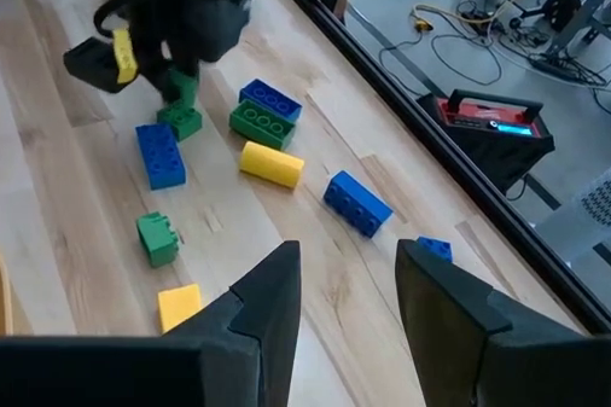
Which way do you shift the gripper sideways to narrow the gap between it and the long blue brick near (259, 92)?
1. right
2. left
2.
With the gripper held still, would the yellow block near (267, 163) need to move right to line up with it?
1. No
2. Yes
2.
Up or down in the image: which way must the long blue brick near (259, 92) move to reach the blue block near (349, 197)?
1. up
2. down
2.
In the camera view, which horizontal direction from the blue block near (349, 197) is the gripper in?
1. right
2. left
2.
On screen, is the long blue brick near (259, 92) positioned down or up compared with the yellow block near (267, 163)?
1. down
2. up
2.
